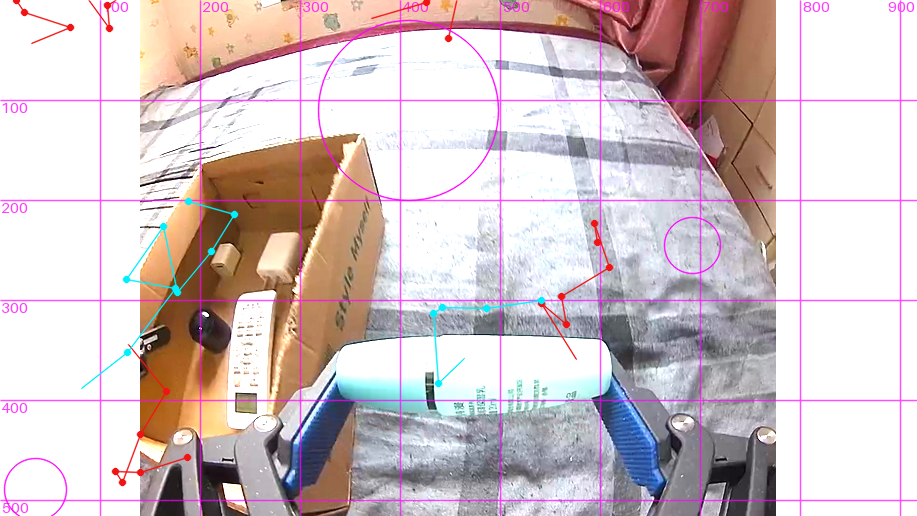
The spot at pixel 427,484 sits 198 millimeters from the camera.
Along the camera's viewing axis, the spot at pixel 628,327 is 263 millimeters out.
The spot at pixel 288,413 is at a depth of 77 millimeters.
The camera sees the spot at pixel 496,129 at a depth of 464 millimeters.
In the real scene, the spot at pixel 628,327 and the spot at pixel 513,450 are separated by 148 millimeters, point to point.
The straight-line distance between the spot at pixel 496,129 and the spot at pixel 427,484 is 453 millimeters.
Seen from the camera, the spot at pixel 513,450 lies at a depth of 211 millimeters.
